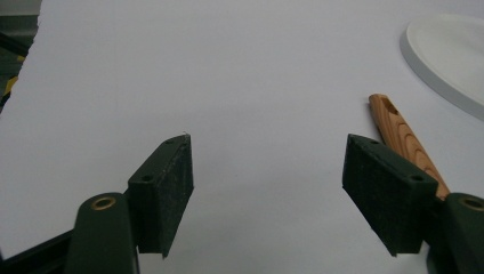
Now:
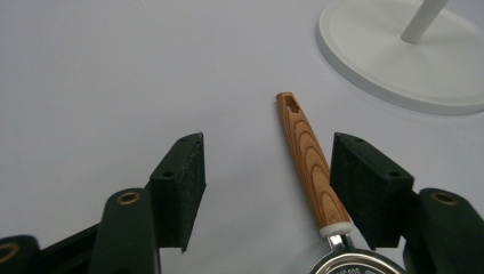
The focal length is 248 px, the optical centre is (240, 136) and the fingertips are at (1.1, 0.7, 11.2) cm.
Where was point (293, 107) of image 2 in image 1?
[391, 110]
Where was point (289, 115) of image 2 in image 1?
[389, 116]
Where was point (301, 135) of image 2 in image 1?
[407, 137]
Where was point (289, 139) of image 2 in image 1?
[390, 140]
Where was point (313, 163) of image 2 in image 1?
[425, 165]
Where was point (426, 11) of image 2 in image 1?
out of view
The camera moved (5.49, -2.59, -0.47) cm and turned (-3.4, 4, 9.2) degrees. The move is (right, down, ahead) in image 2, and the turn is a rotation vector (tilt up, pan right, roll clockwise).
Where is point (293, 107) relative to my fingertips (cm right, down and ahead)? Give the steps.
Match in image 1: (391, 110)
Lens distortion: small
Without the rotation = (391, 110) rotated by (3.4, -4, -9.2) degrees = (363, 74)
Shift in x = 363 - 293 = 70 px
Pixels from centre = 363 - 240 = 123 px
Depth = (focal length * move right - pixels from centre * move ahead) / shift = (248 * 5.49 - 123 * (-0.47)) / 70 = (1361.52 - (-57.81)) / 70 = 1419.33 / 70 = 20.3 cm
Right of the camera = (x - centre x) * depth / focal length = (293 - 240) * 20.3 / 248 = 4.3 cm
Down from the camera = (y - centre y) * depth / focal length = (107 - 136) * 20.3 / 248 = -2.4 cm
From the fingertips = (right, down, depth) - fingertips = (4.3, -2.4, 20.3) - (1.1, 0.7, 11.2) = (3.2, -3.1, 9.1) cm
Would the fingertips close on that exact spot? no
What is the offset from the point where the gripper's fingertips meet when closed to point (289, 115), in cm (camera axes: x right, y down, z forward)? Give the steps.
Match in image 1: (389, 116)
Lens distortion: small
Without the rotation = (389, 116) rotated by (3.4, -4, -9.2) degrees = (362, 81)
Shift in x = 362 - 289 = 73 px
Pixels from centre = 362 - 240 = 122 px
Depth = (focal length * move right - pixels from centre * move ahead) / shift = (248 * 5.49 - 122 * (-0.47)) / 73 = (1361.52 - (-57.34)) / 73 = 1418.86 / 73 = 19.4 cm
Right of the camera = (x - centre x) * depth / focal length = (289 - 240) * 19.4 / 248 = 3.8 cm
Down from the camera = (y - centre y) * depth / focal length = (115 - 136) * 19.4 / 248 = -1.6 cm
From the fingertips = (right, down, depth) - fingertips = (3.8, -1.6, 19.4) - (1.1, 0.7, 11.2) = (2.7, -2.3, 8.2) cm
Would the fingertips close on that exact spot? no
